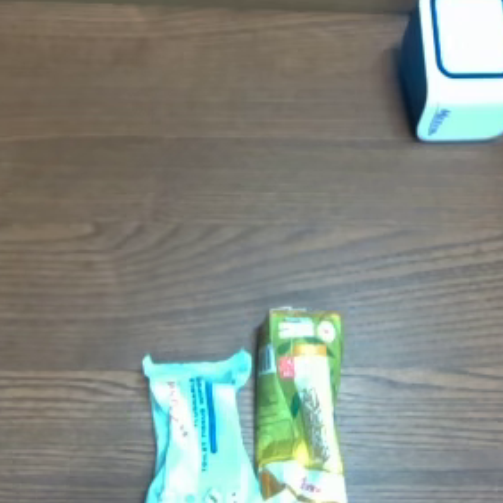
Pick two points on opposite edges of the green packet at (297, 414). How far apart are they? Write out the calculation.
Physical size ≈ 5.1 cm
Edges: (256, 416), (331, 414)
Size in pixels = √((331 − 256)² + (416 − 414)²) = 75 px
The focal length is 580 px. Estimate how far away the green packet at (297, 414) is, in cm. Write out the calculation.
Distance = focal length × physical size ÷ size in pixels = 580 × 5.1 ÷ 75 = 39.4 cm
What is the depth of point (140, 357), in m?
0.432
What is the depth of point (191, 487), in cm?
37.0
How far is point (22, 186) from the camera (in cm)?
48.8
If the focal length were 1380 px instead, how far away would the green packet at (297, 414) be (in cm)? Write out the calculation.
Distance = focal length × physical size ÷ size in pixels = 1380 × 5.1 ÷ 75 = 93.8 cm
